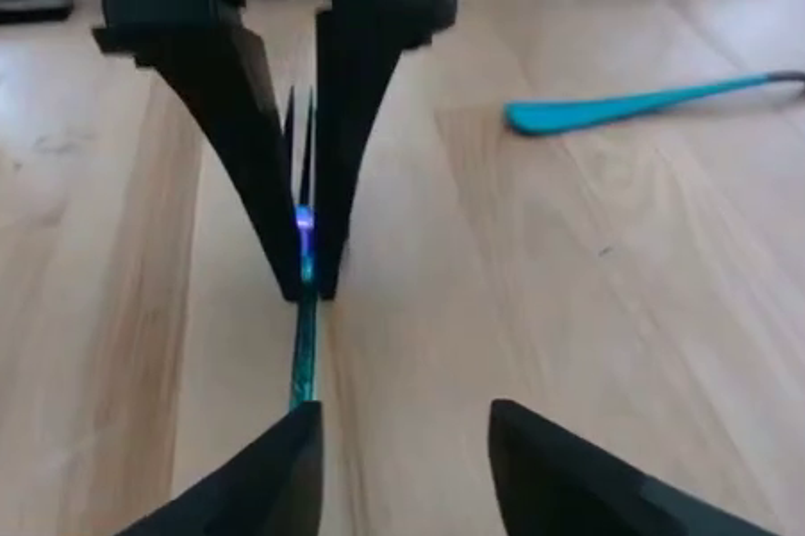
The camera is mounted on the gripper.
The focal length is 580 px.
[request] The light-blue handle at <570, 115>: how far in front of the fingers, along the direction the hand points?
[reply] 14.4 cm
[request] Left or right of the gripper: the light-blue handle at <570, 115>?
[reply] right
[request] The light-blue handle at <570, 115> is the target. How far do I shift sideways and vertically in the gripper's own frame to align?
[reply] right by 7.6 cm, then up by 5.3 cm
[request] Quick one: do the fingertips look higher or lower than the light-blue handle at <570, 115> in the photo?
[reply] lower
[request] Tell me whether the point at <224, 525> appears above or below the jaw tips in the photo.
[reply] below
